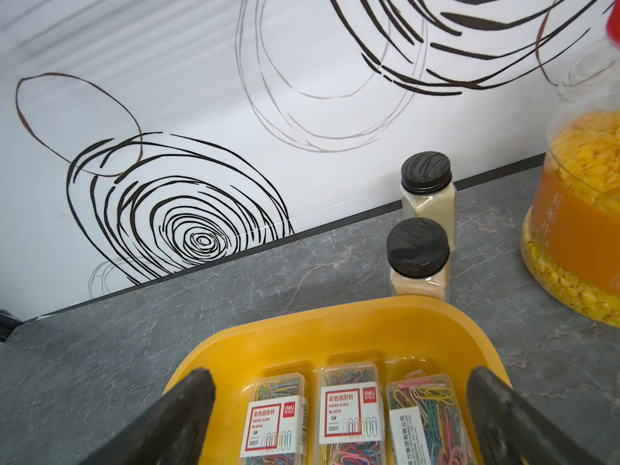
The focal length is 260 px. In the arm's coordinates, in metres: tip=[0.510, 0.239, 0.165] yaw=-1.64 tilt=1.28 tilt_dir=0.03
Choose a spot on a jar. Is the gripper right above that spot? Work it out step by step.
Jar: at (416, 239)
Going straight down, the gripper lands at: (394, 446)
Error right in the picture ≈ 0.041 m
Error up in the picture ≈ 0.096 m
Picture right, in the arm's axes = (cos(yaw), sin(yaw)) = (cos(-1.64), sin(-1.64)) = (-0.069, -0.998)
Picture up, in the arm's axes = (-sin(yaw), cos(yaw)) = (0.998, -0.069)
Move = error right · picture right + error up · picture up = 0.041 · (-0.069, -0.998) + 0.096 · (0.998, -0.069) = (0.093, -0.048) m
New position = tip + move = (0.510, 0.239) + (0.093, -0.048) = (0.603, 0.191) m
Distance to move = √(0.093² + (-0.048)²) = 0.105 m
Lined up (within 0.02 m)? 0.105 ≥ 0.02, so no
